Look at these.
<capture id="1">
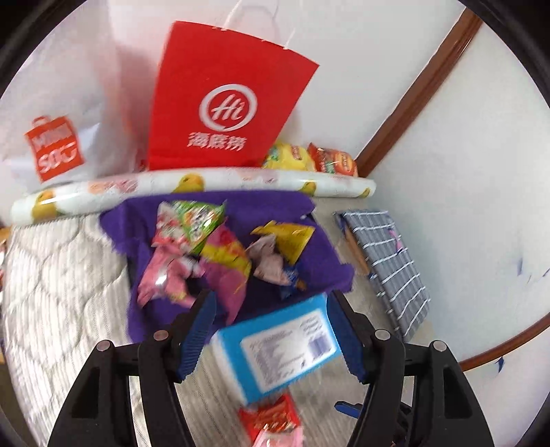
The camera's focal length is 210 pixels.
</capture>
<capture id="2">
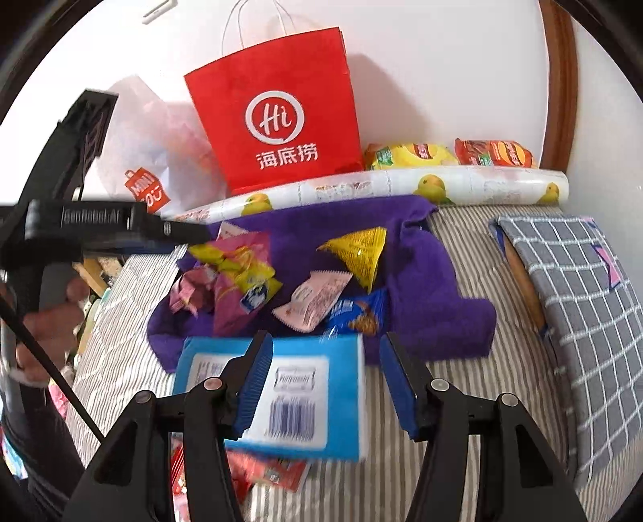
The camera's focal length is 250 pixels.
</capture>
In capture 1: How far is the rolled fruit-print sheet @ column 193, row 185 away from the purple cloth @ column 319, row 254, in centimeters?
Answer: 24.7 cm.
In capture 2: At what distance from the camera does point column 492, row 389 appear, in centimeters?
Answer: 16.9 cm.
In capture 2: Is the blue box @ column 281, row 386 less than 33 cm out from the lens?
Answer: Yes.
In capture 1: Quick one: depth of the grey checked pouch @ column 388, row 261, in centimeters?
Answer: 46.0 cm.
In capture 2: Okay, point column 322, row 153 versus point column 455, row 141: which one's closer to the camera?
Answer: Point column 322, row 153.
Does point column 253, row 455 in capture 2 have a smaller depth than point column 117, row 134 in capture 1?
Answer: Yes.
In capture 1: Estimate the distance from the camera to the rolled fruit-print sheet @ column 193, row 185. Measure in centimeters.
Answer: 30.1 cm.
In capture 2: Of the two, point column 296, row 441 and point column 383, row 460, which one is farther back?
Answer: Point column 383, row 460.
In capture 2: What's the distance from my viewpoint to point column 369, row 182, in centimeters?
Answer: 31.6 cm.
